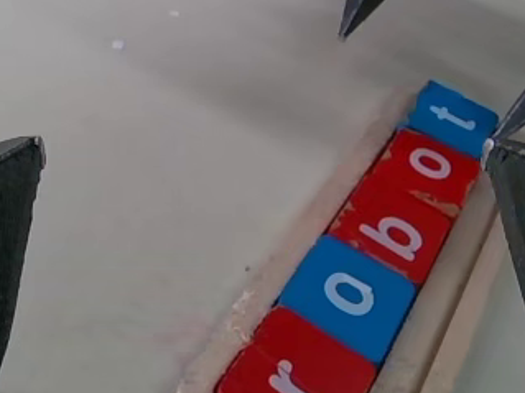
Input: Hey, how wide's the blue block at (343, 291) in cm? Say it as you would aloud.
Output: three centimetres
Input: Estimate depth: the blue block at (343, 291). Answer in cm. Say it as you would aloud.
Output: eighteen centimetres
